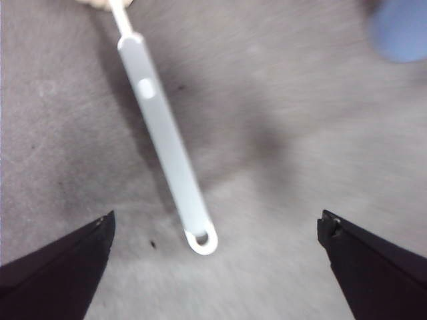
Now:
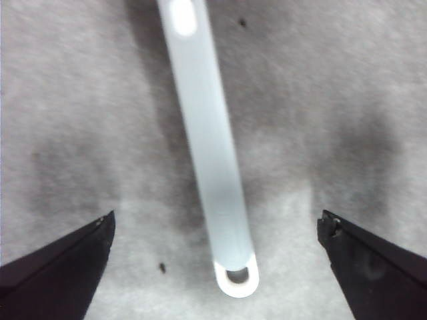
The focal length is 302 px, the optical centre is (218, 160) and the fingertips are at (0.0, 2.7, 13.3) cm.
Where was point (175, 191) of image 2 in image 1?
[155, 193]
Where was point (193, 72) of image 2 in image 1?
[156, 118]
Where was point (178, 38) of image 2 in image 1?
[145, 100]
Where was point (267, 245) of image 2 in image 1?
[219, 218]
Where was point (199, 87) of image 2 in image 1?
[161, 126]
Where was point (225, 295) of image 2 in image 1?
[196, 253]
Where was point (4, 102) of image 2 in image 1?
[36, 152]
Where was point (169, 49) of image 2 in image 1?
[140, 107]
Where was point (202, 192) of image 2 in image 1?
[172, 189]
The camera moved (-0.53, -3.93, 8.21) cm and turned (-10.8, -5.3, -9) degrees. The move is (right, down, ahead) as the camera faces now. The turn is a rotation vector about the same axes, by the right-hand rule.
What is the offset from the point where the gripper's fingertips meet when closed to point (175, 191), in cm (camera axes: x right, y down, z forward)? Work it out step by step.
Match in image 1: (155, 193)
Lens distortion: small
Without the rotation = (155, 193) rotated by (10.8, 5.3, 9) degrees = (184, 128)
Disparity in y = 128 - 191 = -63 px
Pixels from centre = 128 - 160 = -32 px
Depth = (focal length * move down - pixels from centre * move ahead) / disparity = (302 * (-3.93) - (-32) * 8.21) / (-63) = (-1186.86 - (-262.72)) / (-63) = -924.14 / (-63) = 14.7 cm
Right of the camera = (x - centre x) * depth / focal length = (175 - 218) * 14.7 / 302 = -2.1 cm
Down from the camera = (y - centre y) * depth / focal length = (191 - 160) * 14.7 / 302 = 1.5 cm
Offset = (right, down, depth) - fingertips = (-2.1, 1.5, 14.7) - (0.0, 2.7, 13.3) = (-2.1, -1.2, 1.4) cm
Between the fingers? no
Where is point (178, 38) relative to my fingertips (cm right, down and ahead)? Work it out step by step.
Match in image 1: (145, 100)
Lens distortion: small
Without the rotation = (145, 100) rotated by (10.8, 5.3, 9) degrees = (186, 30)
Disparity in x = 186 - 178 = 8 px, too small to triangulate
Estimated depth ≈ 12.7 cm
Right of the camera = (x - centre x) * depth / focal length = (178 - 218) * 12.7 / 302 = -1.7 cm
Down from the camera = (y - centre y) * depth / focal length = (38 - 160) * 12.7 / 302 = -5.1 cm
Offset = (right, down, depth) - fingertips = (-1.7, -5.1, 12.7) - (0.0, 2.7, 13.3) = (-1.7, -7.8, -0.6) cm
Between the fingers? no
